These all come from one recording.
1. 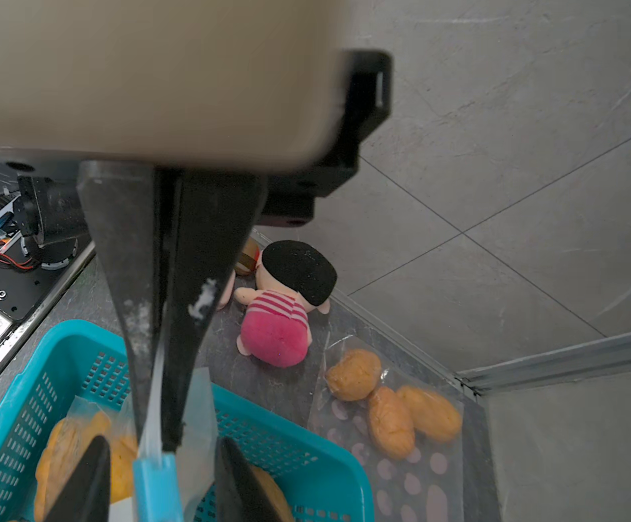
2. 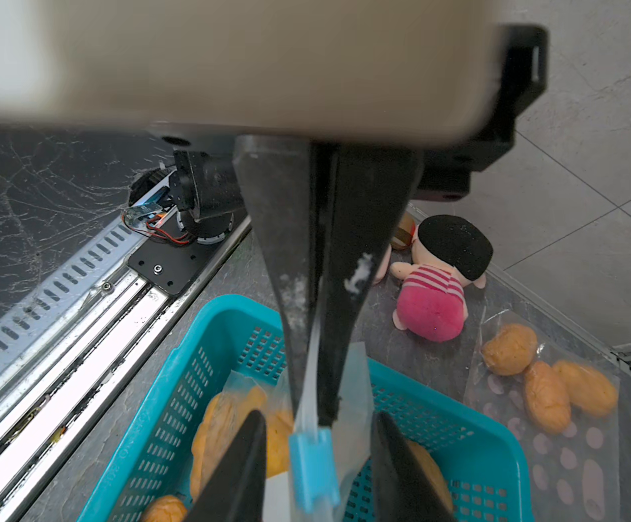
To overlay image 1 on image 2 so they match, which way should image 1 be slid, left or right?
right
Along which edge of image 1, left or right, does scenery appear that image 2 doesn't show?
right
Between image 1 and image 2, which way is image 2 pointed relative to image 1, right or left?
left
